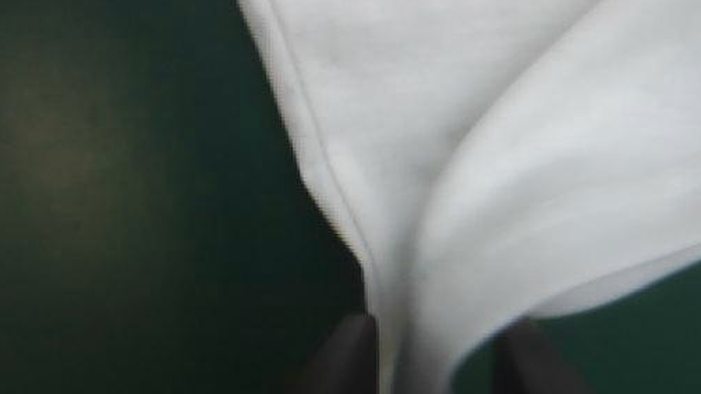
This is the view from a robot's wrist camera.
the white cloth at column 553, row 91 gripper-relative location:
right: 2 cm; up: 4 cm; forward: 4 cm
